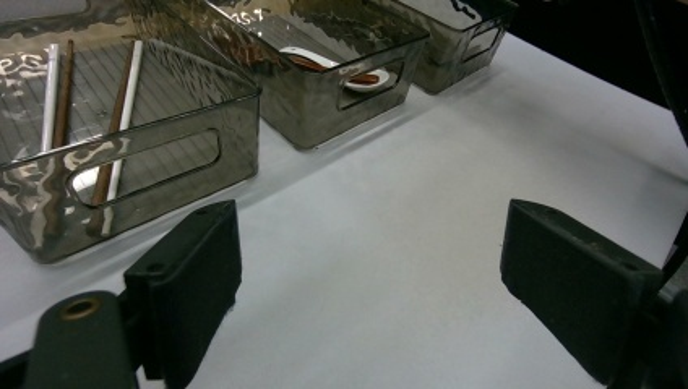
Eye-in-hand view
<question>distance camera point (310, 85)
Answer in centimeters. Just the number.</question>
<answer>25.7</answer>
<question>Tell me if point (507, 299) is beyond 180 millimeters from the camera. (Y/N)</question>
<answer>Y</answer>
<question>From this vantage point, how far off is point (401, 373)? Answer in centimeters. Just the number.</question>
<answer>20.0</answer>
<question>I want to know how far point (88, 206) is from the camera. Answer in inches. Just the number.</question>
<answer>7.7</answer>
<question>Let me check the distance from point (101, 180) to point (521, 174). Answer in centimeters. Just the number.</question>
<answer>35.1</answer>
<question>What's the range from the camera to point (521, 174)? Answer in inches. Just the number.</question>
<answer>13.3</answer>
